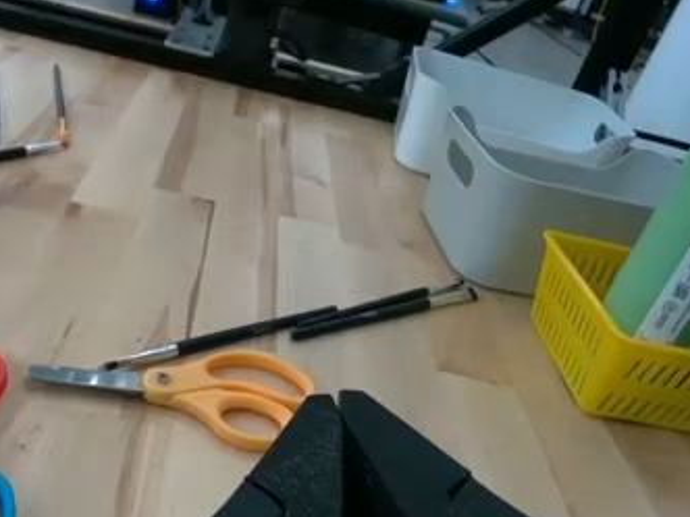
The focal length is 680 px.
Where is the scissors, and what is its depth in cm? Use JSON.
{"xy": [183, 387], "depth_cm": 28.7}
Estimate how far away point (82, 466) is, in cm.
24.9
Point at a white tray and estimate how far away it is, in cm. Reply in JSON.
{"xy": [539, 119], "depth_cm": 66.8}
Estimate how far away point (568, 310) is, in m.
0.37
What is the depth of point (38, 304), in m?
0.32
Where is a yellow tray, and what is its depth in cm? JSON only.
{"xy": [641, 381], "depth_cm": 32.9}
